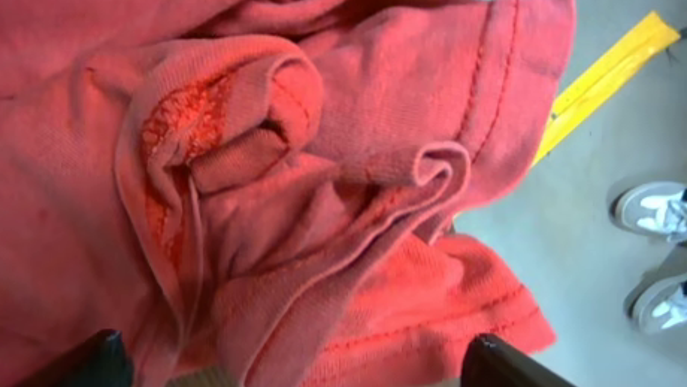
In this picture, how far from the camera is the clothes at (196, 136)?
94 mm
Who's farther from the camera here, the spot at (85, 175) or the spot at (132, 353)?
the spot at (132, 353)
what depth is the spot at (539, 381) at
75 mm
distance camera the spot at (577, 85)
1062 mm
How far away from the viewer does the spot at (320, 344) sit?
93 mm
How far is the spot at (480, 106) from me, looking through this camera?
113 mm
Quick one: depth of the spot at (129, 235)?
116 mm
